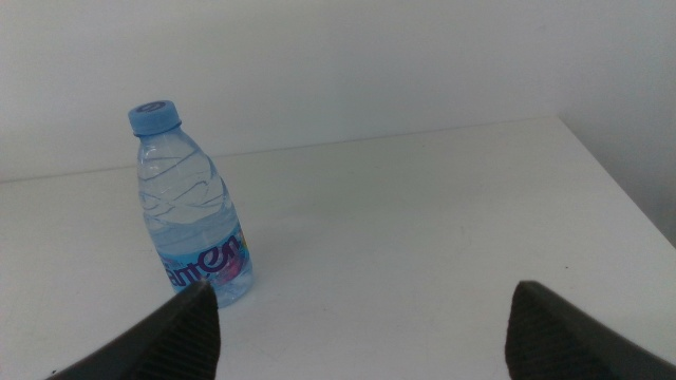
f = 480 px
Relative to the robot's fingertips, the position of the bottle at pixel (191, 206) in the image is higher.
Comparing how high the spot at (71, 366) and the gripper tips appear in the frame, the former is lower.
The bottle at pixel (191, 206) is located 24.7 cm from the end effector's fingertips.
